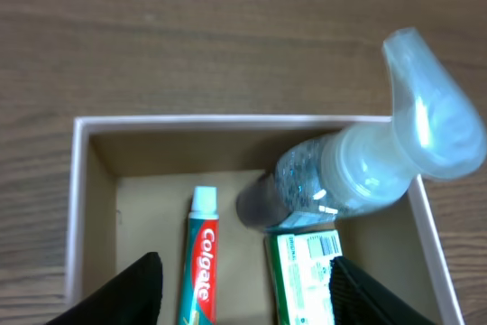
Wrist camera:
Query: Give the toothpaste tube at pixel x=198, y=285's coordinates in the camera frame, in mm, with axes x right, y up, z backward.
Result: (-33, -82, -195)
